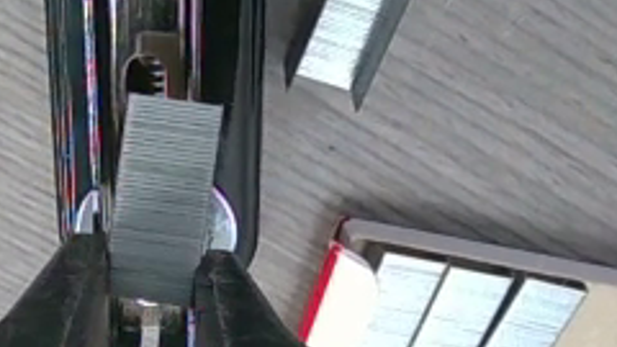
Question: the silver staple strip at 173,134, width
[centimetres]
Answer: 1.2 centimetres or so.

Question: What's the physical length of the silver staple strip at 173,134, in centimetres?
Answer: It comes to about 2.8 centimetres.

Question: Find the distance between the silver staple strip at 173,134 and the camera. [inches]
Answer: It's about 5.2 inches away.

